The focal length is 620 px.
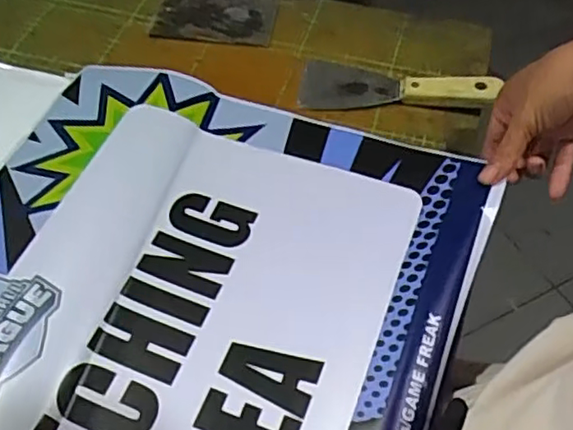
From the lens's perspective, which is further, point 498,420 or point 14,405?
point 14,405

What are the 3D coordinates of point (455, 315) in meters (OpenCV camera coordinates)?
(0.125, 0.074, 0.459)

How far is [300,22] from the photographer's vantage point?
0.701m

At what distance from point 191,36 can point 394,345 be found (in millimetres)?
413

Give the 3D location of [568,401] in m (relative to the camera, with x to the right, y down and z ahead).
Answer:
(0.137, 0.091, 0.304)

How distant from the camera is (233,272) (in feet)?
1.623

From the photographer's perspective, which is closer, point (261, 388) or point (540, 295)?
point (261, 388)

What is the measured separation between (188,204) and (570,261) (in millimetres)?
1449

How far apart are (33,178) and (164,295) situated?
164 millimetres

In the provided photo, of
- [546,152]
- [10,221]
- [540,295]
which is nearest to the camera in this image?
[10,221]

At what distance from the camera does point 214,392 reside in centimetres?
43.5

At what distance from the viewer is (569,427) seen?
289mm

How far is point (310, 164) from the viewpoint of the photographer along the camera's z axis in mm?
554

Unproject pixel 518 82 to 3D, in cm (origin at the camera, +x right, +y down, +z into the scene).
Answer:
(19.8, -11.3, 53.8)

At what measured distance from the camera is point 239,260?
19.67 inches

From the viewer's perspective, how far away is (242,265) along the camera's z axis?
500 millimetres

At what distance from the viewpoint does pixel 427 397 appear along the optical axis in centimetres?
42.2

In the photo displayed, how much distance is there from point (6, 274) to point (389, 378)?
0.298 meters

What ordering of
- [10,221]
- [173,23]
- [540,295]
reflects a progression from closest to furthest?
1. [10,221]
2. [173,23]
3. [540,295]

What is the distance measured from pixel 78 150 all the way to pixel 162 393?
23.6 centimetres

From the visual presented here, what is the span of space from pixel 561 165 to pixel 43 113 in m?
0.469

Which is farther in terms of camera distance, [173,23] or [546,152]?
[173,23]

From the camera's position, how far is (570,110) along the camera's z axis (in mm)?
501
